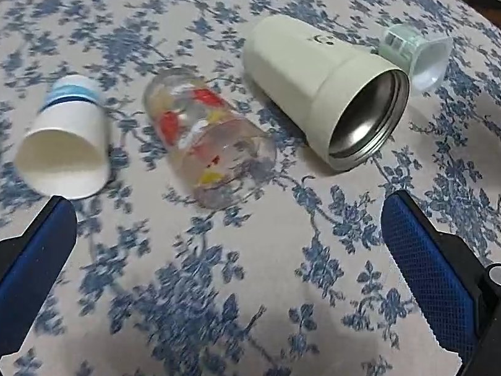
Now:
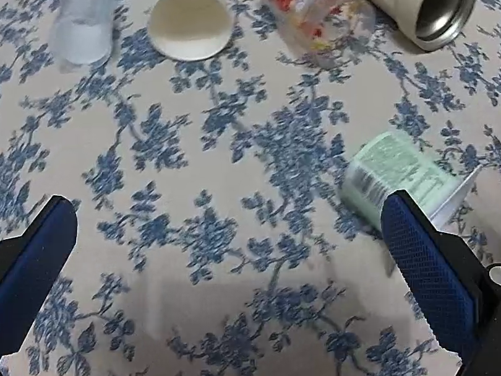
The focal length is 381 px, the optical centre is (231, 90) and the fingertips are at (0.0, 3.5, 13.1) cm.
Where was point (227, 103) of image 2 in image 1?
[106, 258]
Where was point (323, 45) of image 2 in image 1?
[219, 175]
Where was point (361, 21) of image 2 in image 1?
[263, 143]
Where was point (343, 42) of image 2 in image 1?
[244, 168]
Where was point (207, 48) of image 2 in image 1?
[85, 186]
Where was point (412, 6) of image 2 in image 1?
[325, 126]
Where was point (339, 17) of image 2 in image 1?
[235, 147]
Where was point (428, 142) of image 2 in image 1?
[341, 293]
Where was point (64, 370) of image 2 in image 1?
out of view
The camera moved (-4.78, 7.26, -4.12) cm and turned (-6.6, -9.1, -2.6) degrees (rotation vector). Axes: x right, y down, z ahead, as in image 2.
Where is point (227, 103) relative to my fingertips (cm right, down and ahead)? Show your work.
Match in image 1: (106, 258)
Lens distortion: too large to triangulate
Depth ≈ 29.3 cm
Right of the camera = (x - centre x) × depth / focal length = (227 - 231) × 29.3 / 381 = -0.3 cm
Down from the camera = (y - centre y) × depth / focal length = (103 - 90) × 29.3 / 381 = 1.0 cm
From the fingertips = (right, down, depth) - fingertips = (-0.3, 1.0, 29.3) - (0.0, 3.5, 13.1) = (-0.3, -2.5, 16.2) cm
Between the fingers? no
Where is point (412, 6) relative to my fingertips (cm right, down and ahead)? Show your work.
Match in image 1: (325, 126)
Lens distortion: too large to triangulate
Depth ≈ 28.5 cm
Right of the camera ≈ 15.1 cm
Down from the camera ≈ -6.9 cm
From the fingertips = (right, down, depth) - fingertips = (15.1, -6.9, 28.5) - (0.0, 3.5, 13.1) = (15.1, -10.4, 15.4) cm
Between the fingers? no
